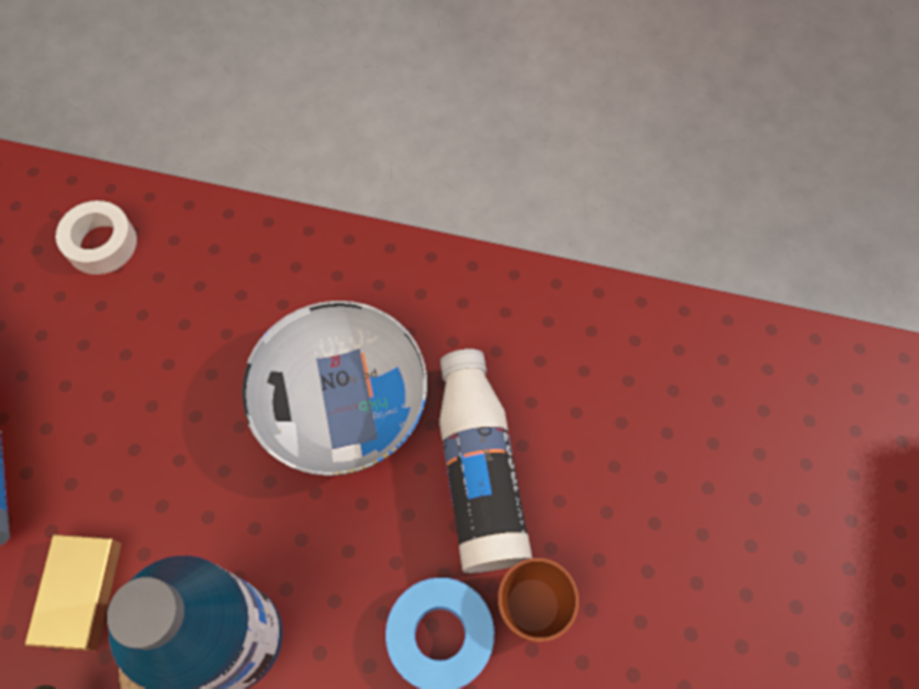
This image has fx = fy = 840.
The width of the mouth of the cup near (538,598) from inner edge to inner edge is 4.5 cm.
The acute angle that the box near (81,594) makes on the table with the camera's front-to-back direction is 2°.
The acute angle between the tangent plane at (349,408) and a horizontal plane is 0°.
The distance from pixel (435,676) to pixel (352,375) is 20.9 cm.
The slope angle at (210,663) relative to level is 61°.
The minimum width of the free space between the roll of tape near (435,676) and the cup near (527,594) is 0.7 cm.
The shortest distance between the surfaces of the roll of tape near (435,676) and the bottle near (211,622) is 6.6 cm.
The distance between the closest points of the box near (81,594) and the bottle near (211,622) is 4.8 cm.
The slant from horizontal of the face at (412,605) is 0°.
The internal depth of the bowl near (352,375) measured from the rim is 3.6 cm.
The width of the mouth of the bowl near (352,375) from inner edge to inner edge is 11.9 cm.
